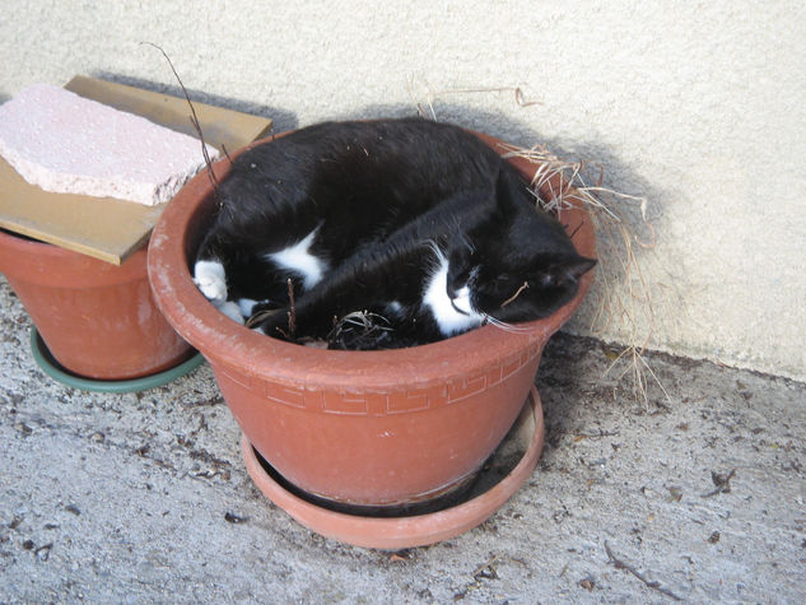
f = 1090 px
The black and white cat nearer to the lens than the terracotta flower pot at 355,392? Yes or no? No.
Give me the depth of the green plastic saucer at 101,384. Report lengths in centimeters. Roughly is fine. 122 centimeters.
What's the depth of the spot at pixel 313,4 in this frame? Report lengths in centimeters. Roughly is fine. 117 centimeters.
Q: distance between the terracotta saucer at 417,525 and the black and white cat at 385,233? Report lengths in centimeters. Roughly is fine. 29 centimeters.
For this image, determine the depth of the terracotta saucer at 417,525. Report lengths in centimeters. Roughly is fine. 105 centimeters.
